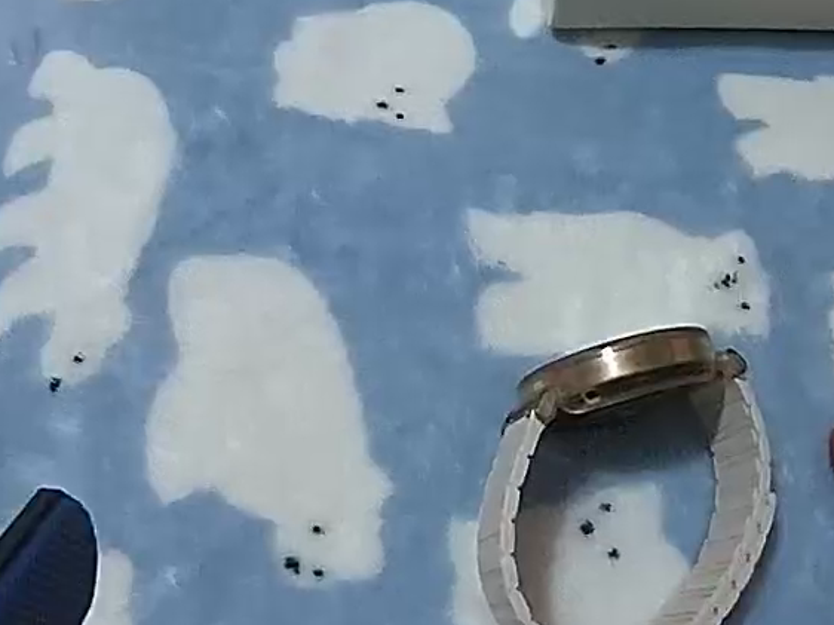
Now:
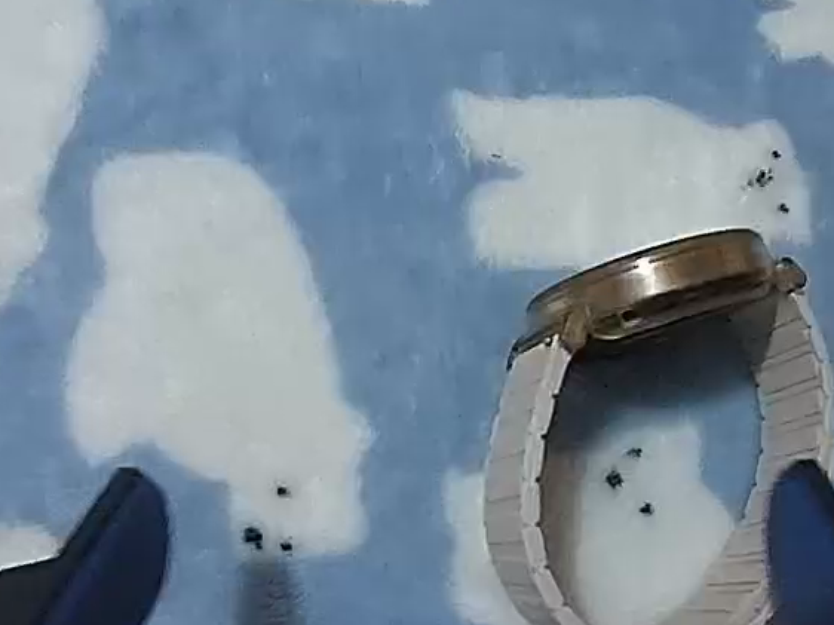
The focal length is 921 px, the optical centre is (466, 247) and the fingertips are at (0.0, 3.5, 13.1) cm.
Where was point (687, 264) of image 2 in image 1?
[643, 354]
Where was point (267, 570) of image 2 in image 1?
[303, 592]
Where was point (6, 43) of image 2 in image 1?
[96, 157]
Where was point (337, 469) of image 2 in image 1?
[362, 514]
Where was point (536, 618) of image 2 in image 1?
out of view
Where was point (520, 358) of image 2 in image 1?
[509, 428]
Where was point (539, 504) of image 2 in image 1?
[514, 541]
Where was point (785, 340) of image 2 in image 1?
[731, 417]
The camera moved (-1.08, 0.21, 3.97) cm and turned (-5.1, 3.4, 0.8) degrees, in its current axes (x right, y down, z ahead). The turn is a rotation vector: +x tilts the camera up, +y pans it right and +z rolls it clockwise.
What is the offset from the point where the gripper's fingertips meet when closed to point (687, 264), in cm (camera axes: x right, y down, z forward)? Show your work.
Match in image 1: (643, 354)
Lens distortion: small
With the camera's turn undone = (643, 354) rotated by (5.1, -3.4, -0.8) degrees = (587, 269)
Shift in x = 587 − 687 = -100 px
Pixels from centre = 587 − 466 = 121 px
Depth = (focal length × move right − pixels from centre × move ahead) ÷ shift = (921 × (-1.08) − 121 × 3.97) ÷ (-100) = (-994.68 − 480.37) ÷ (-100) = -1475.05 ÷ (-100) = 14.8 cm
Right of the camera = (x − centre x) × depth ÷ focal length = (687 − 466) × 14.8 ÷ 921 = 3.6 cm
Down from the camera = (y − centre y) × depth ÷ focal length = (264 − 247) × 14.8 ÷ 921 = 0.3 cm
Offset = (right, down, depth) − fingertips = (3.6, 0.3, 14.8) − (0.0, 3.5, 13.1) = (3.6, -3.2, 1.7) cm
Would the fingertips close on that exact spot? no
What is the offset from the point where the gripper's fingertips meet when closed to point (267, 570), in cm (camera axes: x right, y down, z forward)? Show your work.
Match in image 1: (303, 592)
Lens distortion: too large to triangulate
Depth by eye ≈ 14.5 cm
Right of the camera ≈ -3.3 cm
Down from the camera ≈ 5.4 cm
Offset = (right, down, depth) − fingertips = (-3.3, 5.4, 14.5) − (0.0, 3.5, 13.1) = (-3.3, 1.9, 1.4) cm
Would the fingertips close on that exact spot? no
